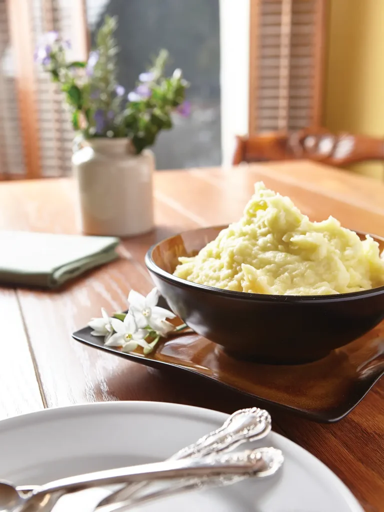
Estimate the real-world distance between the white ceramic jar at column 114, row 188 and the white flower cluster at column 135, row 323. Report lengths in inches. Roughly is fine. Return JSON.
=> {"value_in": 16}
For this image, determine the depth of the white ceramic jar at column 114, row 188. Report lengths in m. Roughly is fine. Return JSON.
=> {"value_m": 1.06}
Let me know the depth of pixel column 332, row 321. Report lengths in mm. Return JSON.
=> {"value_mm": 608}
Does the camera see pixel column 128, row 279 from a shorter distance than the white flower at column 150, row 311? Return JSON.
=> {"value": false}
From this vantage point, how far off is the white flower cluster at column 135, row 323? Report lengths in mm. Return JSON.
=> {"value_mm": 683}
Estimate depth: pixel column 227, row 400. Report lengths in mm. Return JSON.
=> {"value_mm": 633}
